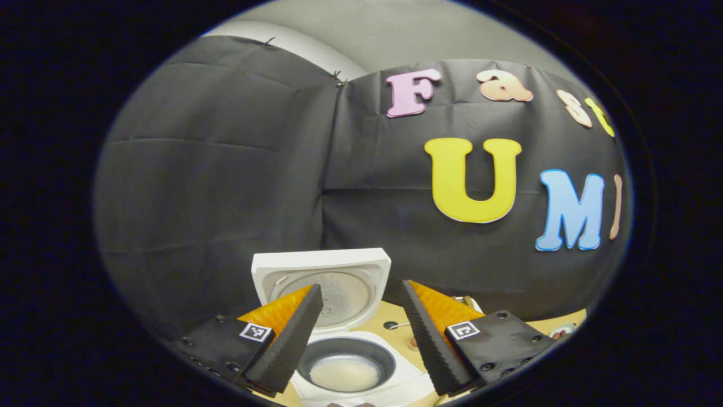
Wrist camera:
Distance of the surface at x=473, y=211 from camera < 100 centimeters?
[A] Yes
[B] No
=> A
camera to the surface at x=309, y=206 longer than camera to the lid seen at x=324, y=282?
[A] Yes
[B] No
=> A
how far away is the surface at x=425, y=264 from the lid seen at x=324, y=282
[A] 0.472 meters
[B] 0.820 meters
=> A
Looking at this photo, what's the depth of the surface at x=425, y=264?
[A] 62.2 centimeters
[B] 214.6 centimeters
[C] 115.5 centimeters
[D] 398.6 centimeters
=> A
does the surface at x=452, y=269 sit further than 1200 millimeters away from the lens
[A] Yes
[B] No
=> B
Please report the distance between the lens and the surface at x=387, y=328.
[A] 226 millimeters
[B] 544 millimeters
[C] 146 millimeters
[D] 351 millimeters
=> B
